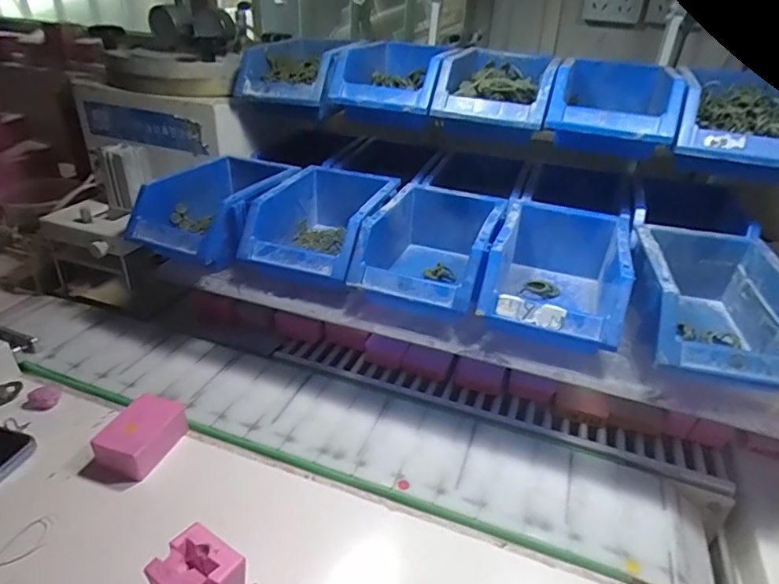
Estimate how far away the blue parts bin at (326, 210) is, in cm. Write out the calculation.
Edges: (237, 257), (399, 181)
True size ≈ 20.7 cm
Apparent size = √((399 − 237)² + (257 − 181)²) = 179 px
Focal length ≈ 500 px
Depth = focal length × true size ÷ apparent size = 500 × 20.7 ÷ 179 = 57.8 cm
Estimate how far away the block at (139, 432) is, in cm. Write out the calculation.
Edges: (175, 401), (107, 470)
True size ≈ 9.2 cm
Apparent size = √((175 − 107)² + (470 − 401)²) = 97 px
Depth = focal length × true size ÷ apparent size = 500 × 9.2 ÷ 97 = 47.4 cm
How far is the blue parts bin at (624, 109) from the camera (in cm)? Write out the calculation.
Edges: (548, 109), (682, 109)
True size ≈ 15.2 cm
Apparent size = 682 − 548 = 134 px
Depth = focal length × true size ÷ apparent size = 500 × 15.2 ÷ 134 = 56.7 cm
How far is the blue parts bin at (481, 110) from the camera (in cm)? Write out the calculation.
Edges: (436, 87), (548, 102)
True size ≈ 13.6 cm
Apparent size = √((548 − 436)² + (102 − 87)²) = 113 px
Depth = focal length × true size ÷ apparent size = 500 × 13.6 ÷ 113 = 60.2 cm
